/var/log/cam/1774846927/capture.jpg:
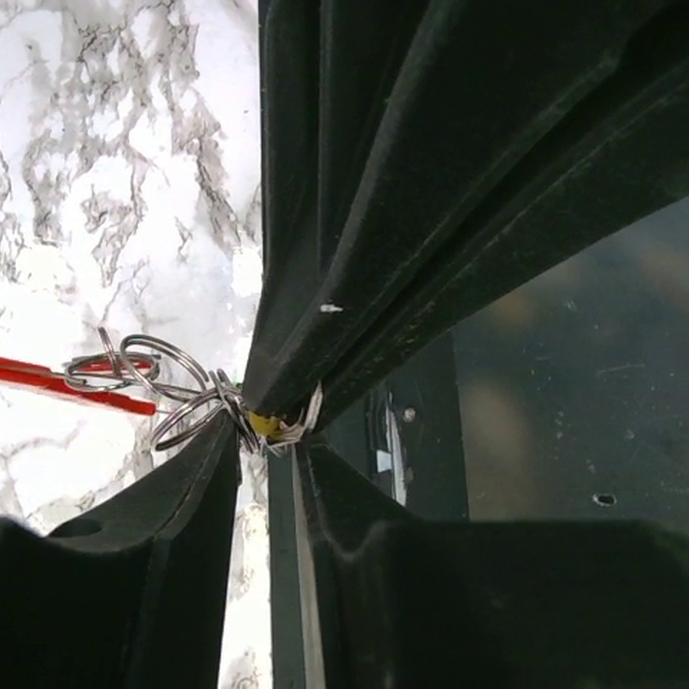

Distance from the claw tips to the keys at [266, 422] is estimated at 37 millimeters.
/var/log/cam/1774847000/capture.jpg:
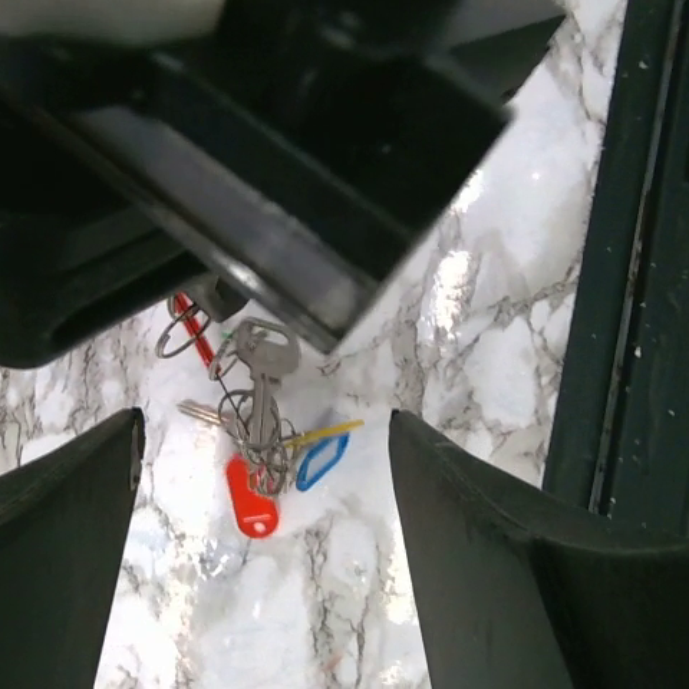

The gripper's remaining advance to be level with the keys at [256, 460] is 64 millimeters.
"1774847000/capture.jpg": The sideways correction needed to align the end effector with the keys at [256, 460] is 10 millimeters left.
